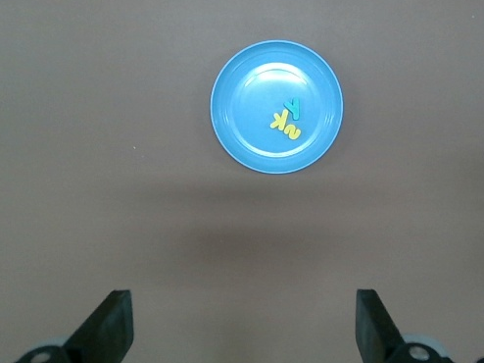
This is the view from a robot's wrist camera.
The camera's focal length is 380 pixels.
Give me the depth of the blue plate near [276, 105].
Approximately 582mm

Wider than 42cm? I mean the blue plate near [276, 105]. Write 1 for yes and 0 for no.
0

